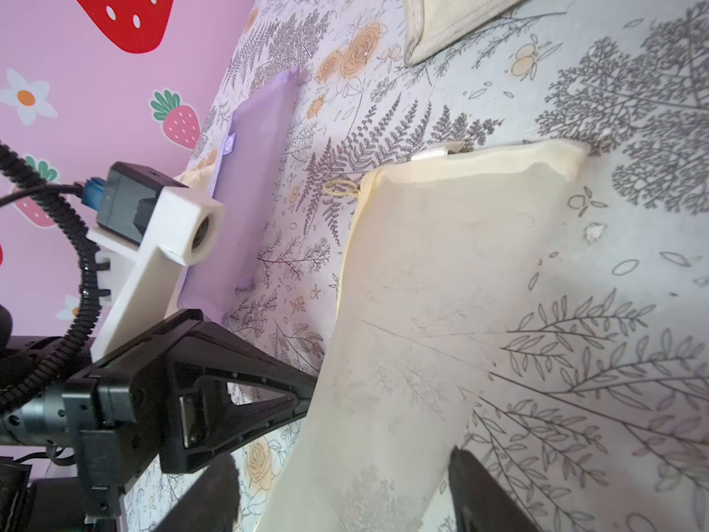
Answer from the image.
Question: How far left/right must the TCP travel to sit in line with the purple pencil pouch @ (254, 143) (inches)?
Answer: Left: 3.4 inches

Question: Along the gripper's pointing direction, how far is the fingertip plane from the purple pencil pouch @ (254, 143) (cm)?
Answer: 28.0 centimeters

